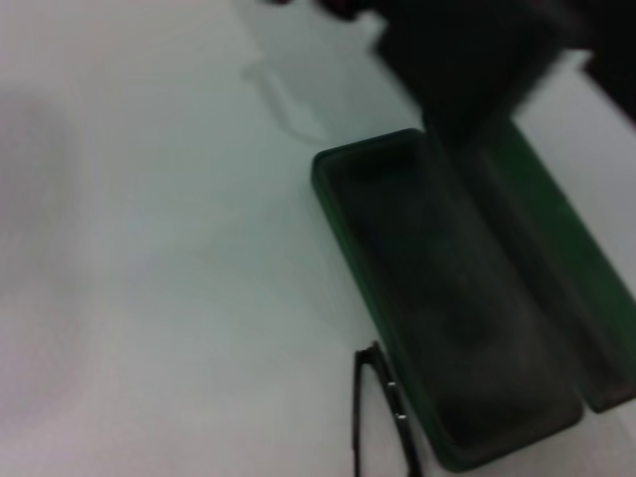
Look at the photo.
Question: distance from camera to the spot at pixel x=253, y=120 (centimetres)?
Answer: 33.2

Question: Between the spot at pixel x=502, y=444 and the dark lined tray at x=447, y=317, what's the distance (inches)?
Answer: 2.3

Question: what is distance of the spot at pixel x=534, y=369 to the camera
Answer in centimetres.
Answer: 27.5

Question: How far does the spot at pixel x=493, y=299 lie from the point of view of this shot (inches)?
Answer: 11.3

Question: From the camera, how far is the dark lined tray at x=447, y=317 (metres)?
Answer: 0.280

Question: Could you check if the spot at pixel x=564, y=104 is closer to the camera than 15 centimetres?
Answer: no

